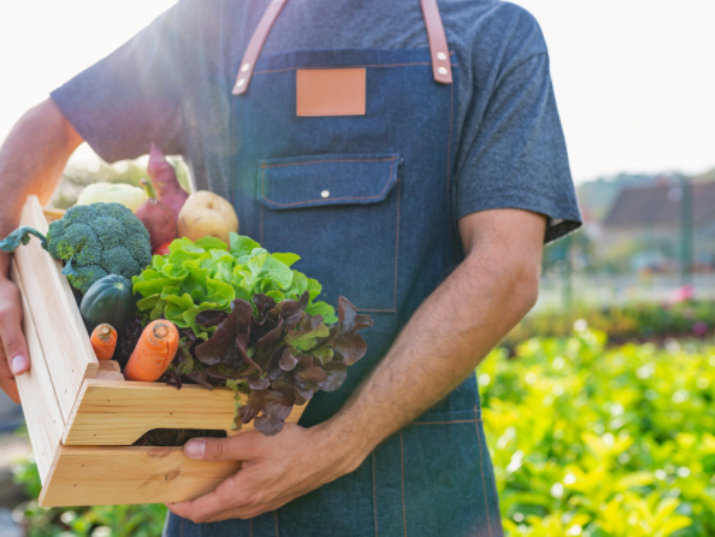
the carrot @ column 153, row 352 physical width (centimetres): 3.7
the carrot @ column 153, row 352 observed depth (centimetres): 73.2
